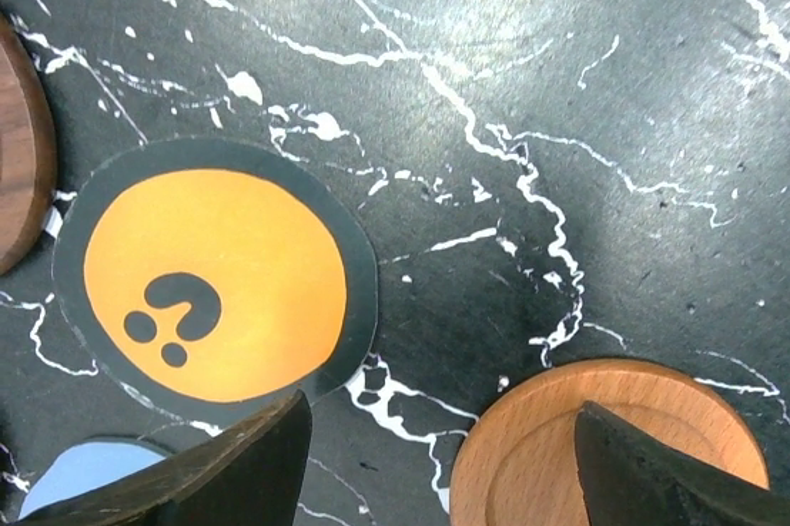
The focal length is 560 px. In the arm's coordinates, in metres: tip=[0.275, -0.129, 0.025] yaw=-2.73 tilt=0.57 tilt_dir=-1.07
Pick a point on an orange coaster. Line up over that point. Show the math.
Orange coaster: pixel (518, 511)
Going straight down, the gripper lands at: (442, 398)
Gap right in the picture ≈ 0.023 m
Gap up in the picture ≈ -0.033 m
Picture right, in the arm's axes = (cos(yaw), sin(yaw)) = (cos(-2.73), sin(-2.73)) = (-0.916, -0.400)
Picture up, in the arm's axes = (-sin(yaw), cos(yaw)) = (0.400, -0.916)
Move = gap right × picture right + gap up × picture up = 0.023 × (-0.916, -0.400) + (-0.033) × (0.400, -0.916) = (-0.034, 0.021) m
Goal = tip + move = (0.275, -0.129) + (-0.034, 0.021) = (0.241, -0.108) m
Length of the move = √((-0.034)² + 0.021²) = 0.040 m
Lined up before the move (within 0.02 m)? 0.040 ≥ 0.02, so no
